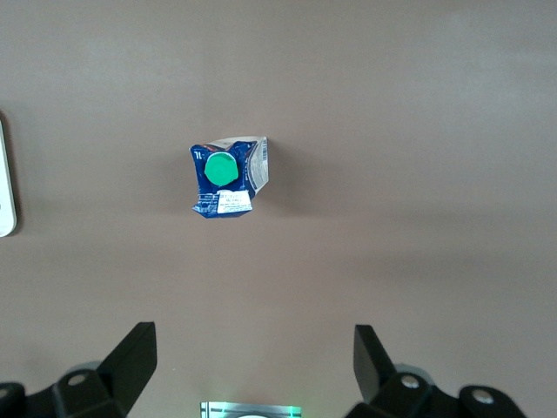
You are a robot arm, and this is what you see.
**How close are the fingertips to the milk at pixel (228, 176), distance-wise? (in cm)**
roughly 20.3 cm

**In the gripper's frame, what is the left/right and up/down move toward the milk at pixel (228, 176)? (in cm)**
left: 4.0 cm; up: 7.3 cm

